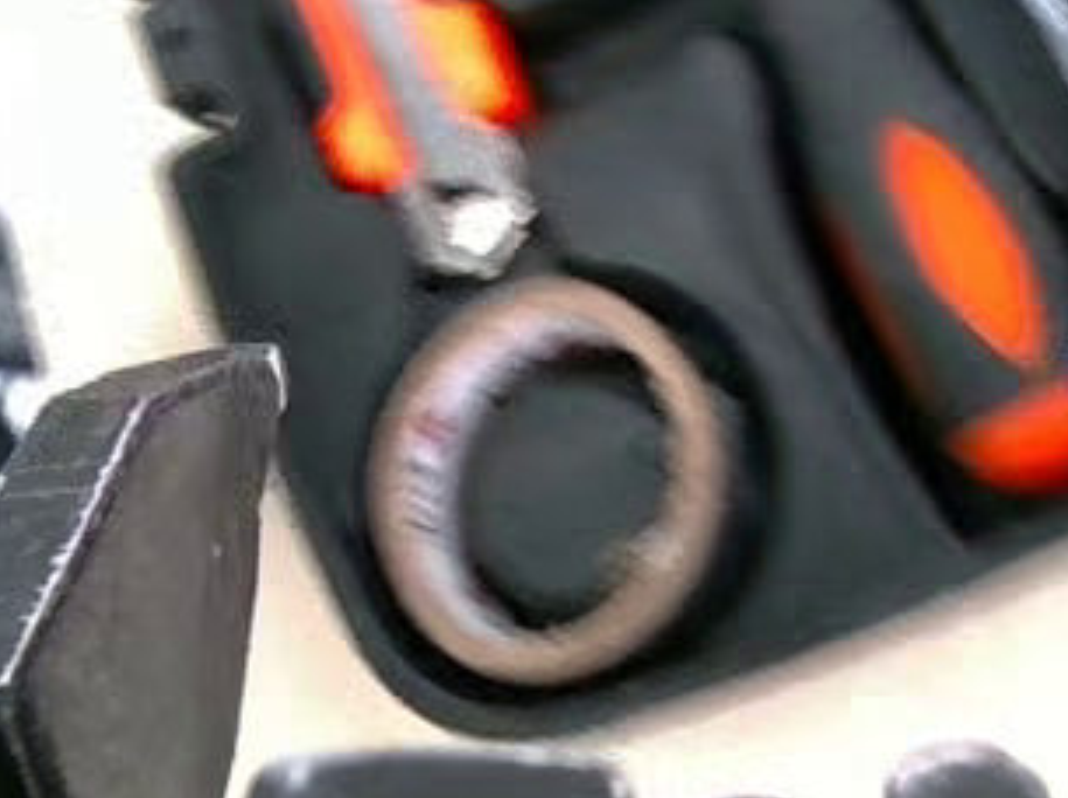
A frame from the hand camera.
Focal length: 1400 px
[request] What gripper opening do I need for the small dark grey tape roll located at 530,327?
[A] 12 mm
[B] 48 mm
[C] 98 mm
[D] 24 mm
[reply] [B]
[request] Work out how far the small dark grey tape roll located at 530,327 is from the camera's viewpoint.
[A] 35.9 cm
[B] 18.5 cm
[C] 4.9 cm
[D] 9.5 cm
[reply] [B]
